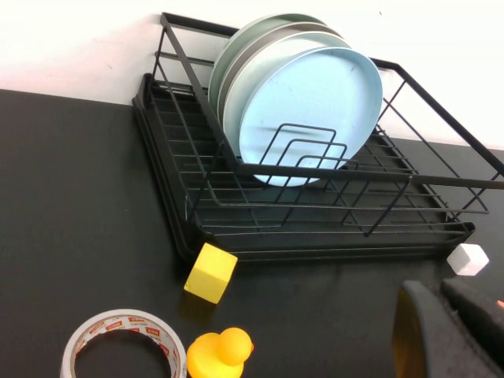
How wide is the yellow block from the gripper's point of view?
[a] 10.4 centimeters
[b] 3.6 centimeters
[c] 5.1 centimeters
[d] 7.3 centimeters

b

How much is the distance from the yellow block at (209, 279) to the plate at (327, 88)?
[a] 54.0 centimeters
[b] 14.9 centimeters
[c] 7.9 centimeters
[d] 28.4 centimeters

d

